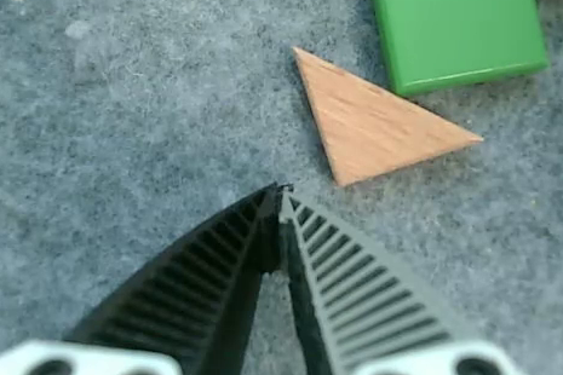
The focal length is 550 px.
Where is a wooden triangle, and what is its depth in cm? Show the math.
Pixel: (374, 132)
Opposite edges: (343, 185), (388, 91)
Apparent size = √((388 - 343)² + (185 - 91)²) = 104 px
Real size ≈ 2.4 cm
Depth = focal length · real size / apparent size = 550 · 2.4 / 104 = 12.7 cm
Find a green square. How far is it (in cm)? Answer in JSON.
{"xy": [455, 3], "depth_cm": 12.6}
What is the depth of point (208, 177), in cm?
13.6
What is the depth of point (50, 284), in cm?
13.7
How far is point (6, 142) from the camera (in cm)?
14.0
